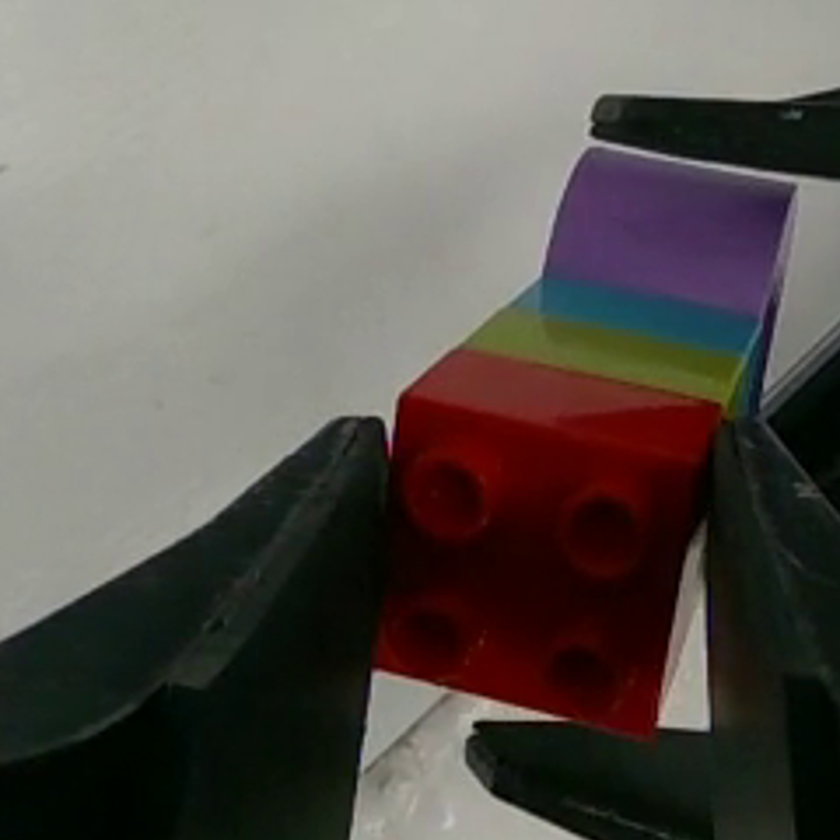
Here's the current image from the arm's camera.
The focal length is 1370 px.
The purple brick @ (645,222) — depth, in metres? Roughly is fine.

Somewhere near 0.19 metres.

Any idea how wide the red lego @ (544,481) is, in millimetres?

Roughly 29 millimetres.

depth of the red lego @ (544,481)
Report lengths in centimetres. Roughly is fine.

The camera is 13 centimetres from the red lego @ (544,481).

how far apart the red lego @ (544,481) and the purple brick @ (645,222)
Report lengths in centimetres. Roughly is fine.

Best guess: 6 centimetres.

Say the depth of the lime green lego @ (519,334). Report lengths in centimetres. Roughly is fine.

Approximately 17 centimetres.

